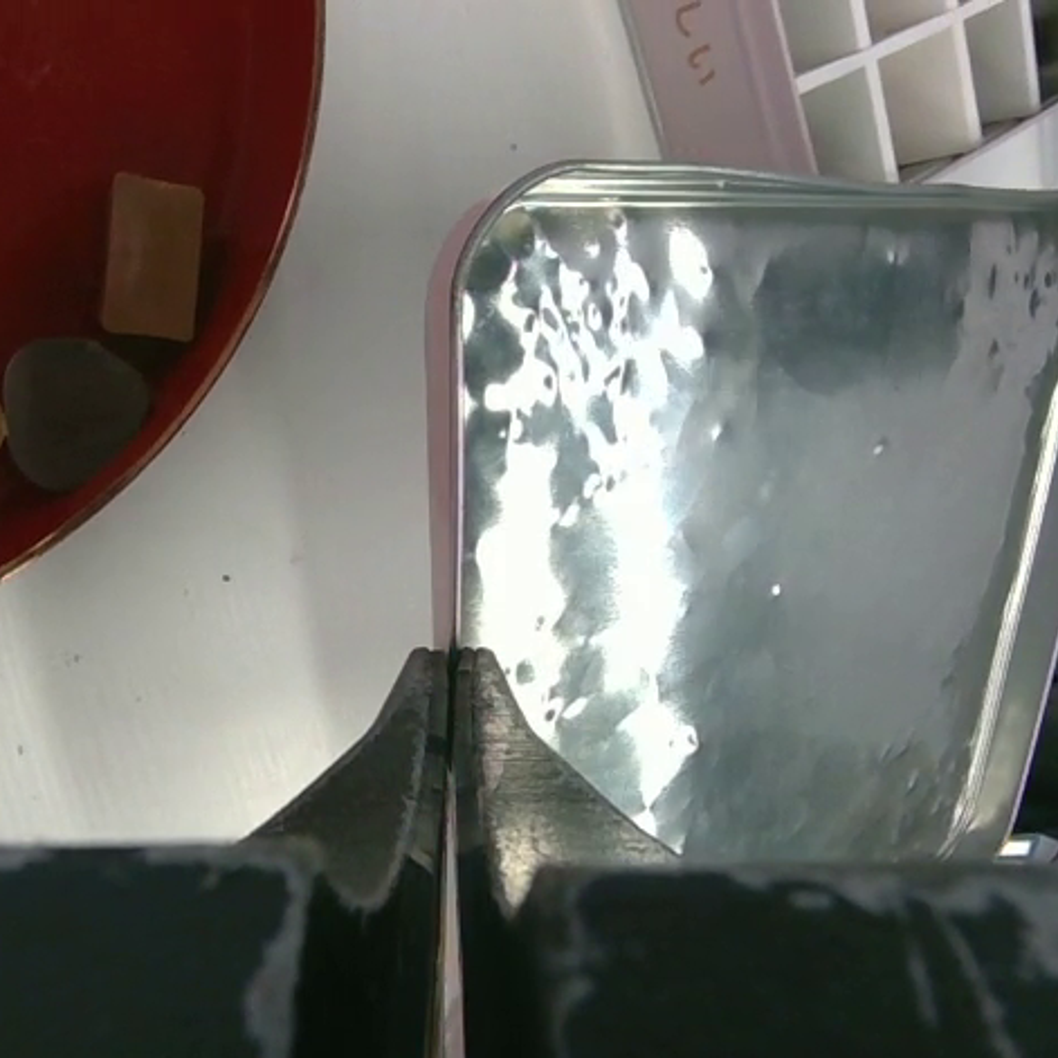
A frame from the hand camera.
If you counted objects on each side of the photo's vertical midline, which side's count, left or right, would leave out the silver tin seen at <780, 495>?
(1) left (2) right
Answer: 1
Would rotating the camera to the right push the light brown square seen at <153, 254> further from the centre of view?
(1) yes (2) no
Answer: 1
